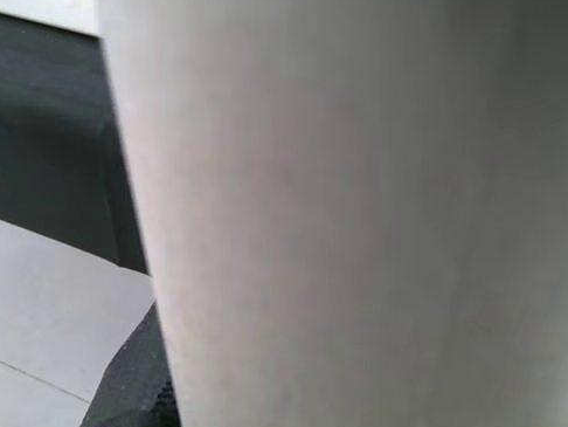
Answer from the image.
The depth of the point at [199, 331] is 2.3 inches.
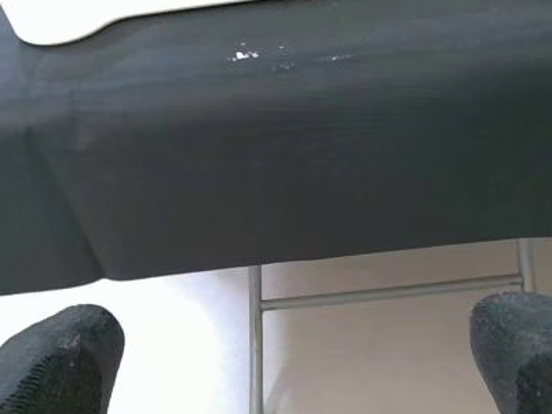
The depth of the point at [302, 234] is 13.0 inches.
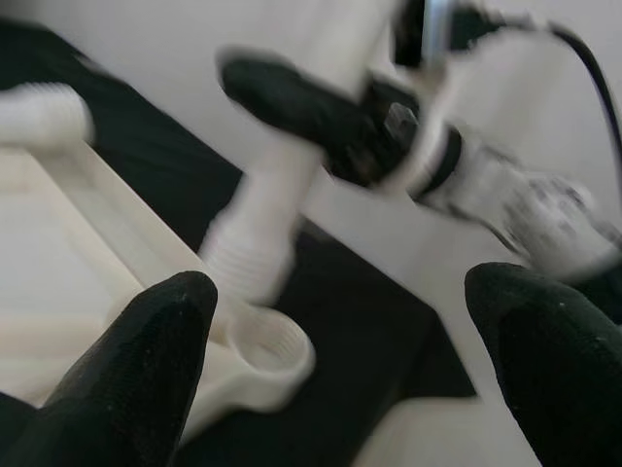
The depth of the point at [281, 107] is 6.8 inches.
